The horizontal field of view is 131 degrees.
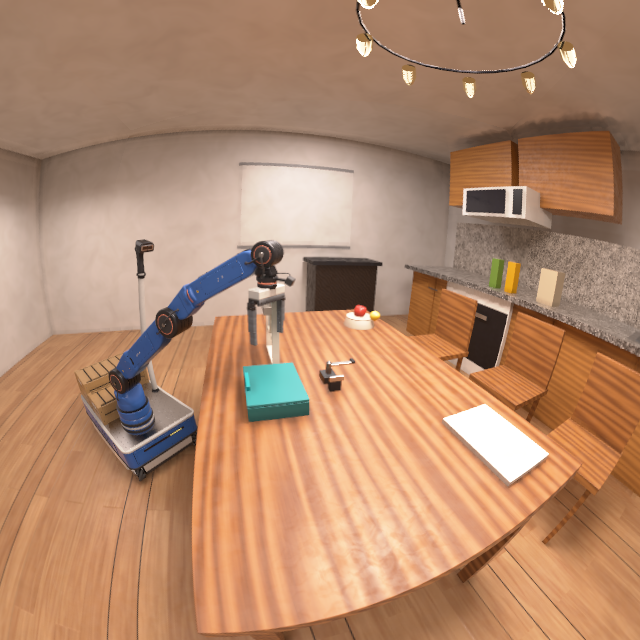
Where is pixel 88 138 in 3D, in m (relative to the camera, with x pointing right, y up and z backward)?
(-2.934, 2.300, -2.144)

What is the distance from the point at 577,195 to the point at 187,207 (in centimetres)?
426.0

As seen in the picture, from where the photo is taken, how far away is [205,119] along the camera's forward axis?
251.9cm

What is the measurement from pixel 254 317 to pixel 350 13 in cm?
180.1

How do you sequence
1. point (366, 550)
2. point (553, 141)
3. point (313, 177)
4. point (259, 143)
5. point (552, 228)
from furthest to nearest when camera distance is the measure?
1. point (313, 177)
2. point (259, 143)
3. point (552, 228)
4. point (553, 141)
5. point (366, 550)

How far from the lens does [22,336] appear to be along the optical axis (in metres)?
2.192

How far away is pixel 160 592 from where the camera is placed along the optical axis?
2.059 ft

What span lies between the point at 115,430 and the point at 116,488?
13.82 inches

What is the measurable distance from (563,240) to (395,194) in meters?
2.566

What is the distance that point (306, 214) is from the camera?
11.934ft

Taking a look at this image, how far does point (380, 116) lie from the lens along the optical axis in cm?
251.4

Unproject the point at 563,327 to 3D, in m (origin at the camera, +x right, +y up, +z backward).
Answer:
(1.883, -0.058, -1.593)

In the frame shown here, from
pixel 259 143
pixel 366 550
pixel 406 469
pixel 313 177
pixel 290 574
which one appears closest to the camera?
pixel 290 574

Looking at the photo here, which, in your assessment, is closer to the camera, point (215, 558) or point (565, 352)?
point (215, 558)

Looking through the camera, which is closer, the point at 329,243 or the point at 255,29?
the point at 255,29

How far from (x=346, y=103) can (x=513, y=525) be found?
3251 mm

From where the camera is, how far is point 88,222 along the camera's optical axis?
2743 mm

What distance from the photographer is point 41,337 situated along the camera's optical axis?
2.640 metres

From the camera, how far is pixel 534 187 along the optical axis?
1.912 meters

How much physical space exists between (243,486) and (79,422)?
2.010m

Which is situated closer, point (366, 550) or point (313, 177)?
point (366, 550)

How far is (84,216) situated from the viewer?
2.694 m

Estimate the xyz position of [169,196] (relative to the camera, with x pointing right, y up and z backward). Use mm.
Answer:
(-1952, 1601, -3033)
